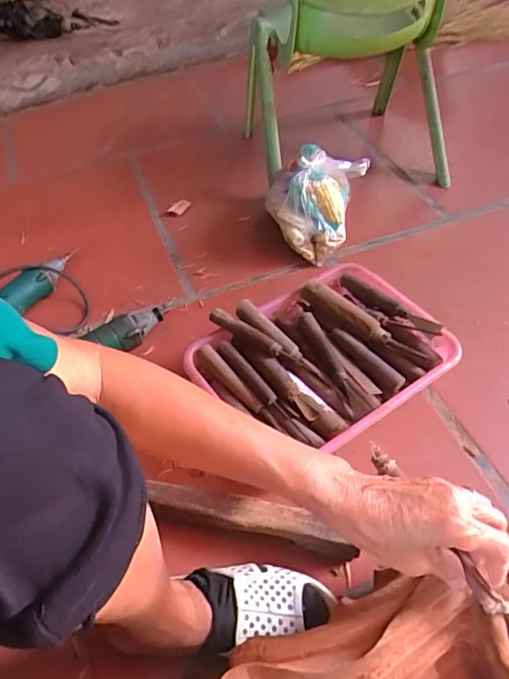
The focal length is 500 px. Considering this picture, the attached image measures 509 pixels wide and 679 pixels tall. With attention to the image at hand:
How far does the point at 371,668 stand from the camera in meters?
0.372

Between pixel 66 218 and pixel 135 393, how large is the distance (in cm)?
79.9

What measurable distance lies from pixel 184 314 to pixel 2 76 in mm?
882

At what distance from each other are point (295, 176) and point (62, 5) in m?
1.348

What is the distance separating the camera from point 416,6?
0.869 m

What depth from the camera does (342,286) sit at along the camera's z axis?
778mm

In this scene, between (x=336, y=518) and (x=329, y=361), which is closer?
(x=336, y=518)

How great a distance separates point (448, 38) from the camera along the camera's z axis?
156.2 centimetres

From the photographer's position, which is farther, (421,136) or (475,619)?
(421,136)

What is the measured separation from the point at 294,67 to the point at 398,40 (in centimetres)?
61.9

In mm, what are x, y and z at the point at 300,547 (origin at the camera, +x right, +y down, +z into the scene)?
(54, 242, 581)

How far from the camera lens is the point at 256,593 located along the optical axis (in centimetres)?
51.4

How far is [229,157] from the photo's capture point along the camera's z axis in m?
1.277

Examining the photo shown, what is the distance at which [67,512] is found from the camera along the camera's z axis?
207mm

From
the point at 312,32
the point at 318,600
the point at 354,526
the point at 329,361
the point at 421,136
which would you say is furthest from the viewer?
the point at 421,136

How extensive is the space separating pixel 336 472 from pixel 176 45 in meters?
1.545

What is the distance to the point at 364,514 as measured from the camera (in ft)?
1.185

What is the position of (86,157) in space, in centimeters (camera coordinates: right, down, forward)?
(-41.4, -44.9, 122.7)

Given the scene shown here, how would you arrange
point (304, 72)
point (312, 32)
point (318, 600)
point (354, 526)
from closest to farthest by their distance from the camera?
point (354, 526) < point (318, 600) < point (312, 32) < point (304, 72)

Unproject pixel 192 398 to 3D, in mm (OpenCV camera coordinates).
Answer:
(-48, 46, 390)

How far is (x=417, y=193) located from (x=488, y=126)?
1.008ft

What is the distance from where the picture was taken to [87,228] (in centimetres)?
101.1

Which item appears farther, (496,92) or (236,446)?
(496,92)
